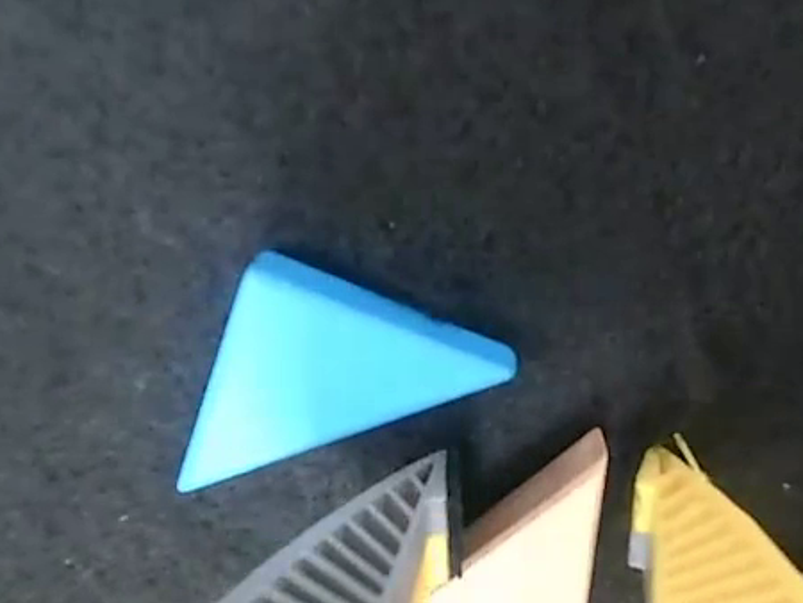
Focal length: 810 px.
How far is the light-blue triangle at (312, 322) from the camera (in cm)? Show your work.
True span ≈ 2.6 cm
Edges: (290, 259), (351, 434)
Span in the image = √((351 − 290)² + (434 − 259)²) = 185 px
Distance = focal length × true span ÷ span in the image = 810 × 2.6 ÷ 185 = 11.4 cm
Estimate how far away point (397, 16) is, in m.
0.09
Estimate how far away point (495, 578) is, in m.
0.12
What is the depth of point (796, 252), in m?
0.11
